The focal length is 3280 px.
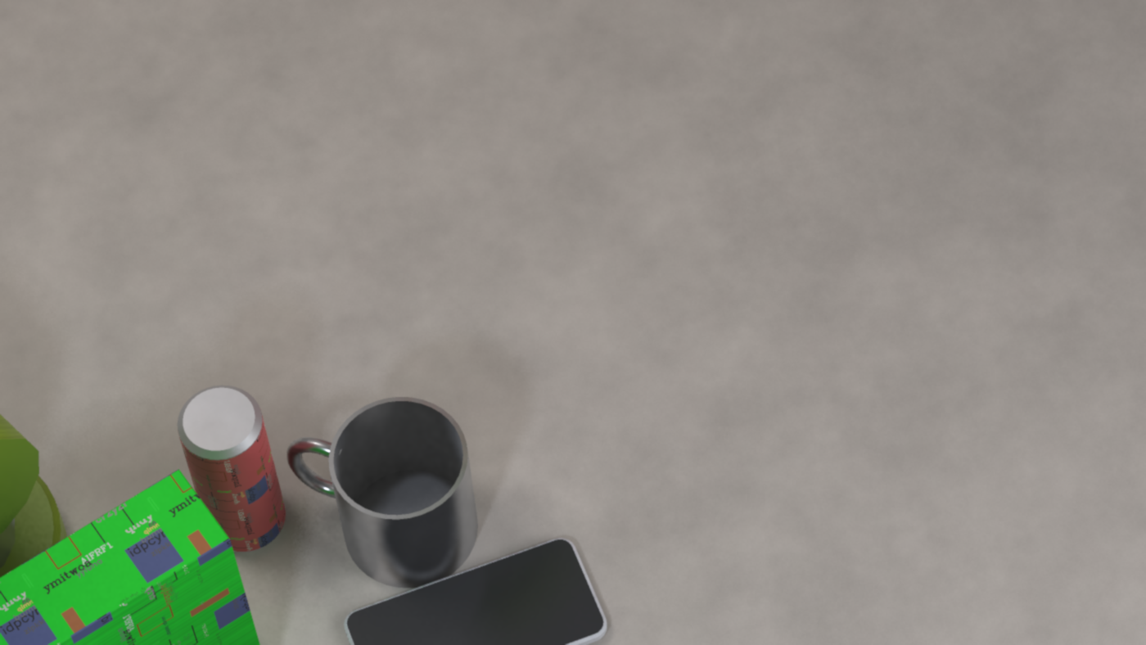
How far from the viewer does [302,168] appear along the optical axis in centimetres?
229.4

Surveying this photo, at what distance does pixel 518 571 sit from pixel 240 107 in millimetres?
425

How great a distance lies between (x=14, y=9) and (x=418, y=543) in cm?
56.7

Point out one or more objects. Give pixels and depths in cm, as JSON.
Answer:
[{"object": "phone", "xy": [492, 605], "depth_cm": 210.4}]

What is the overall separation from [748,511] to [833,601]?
3.31 inches

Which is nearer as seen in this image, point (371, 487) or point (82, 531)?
point (82, 531)

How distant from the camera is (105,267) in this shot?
2258 millimetres

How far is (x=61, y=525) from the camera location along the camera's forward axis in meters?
2.128

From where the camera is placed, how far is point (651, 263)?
88.23 inches

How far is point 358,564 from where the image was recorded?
212.6 cm

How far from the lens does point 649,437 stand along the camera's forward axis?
2.172 metres

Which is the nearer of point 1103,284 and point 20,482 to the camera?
point 20,482

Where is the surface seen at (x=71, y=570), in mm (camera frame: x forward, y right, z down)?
(1904, -291, 144)

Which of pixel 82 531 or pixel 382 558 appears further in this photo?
pixel 382 558

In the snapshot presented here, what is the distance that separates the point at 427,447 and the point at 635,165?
28.0cm

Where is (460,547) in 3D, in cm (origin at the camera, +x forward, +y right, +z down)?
(210.9, -7.2, 14.4)

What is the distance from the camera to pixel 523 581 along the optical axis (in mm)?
2111

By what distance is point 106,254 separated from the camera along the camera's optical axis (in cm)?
226.3
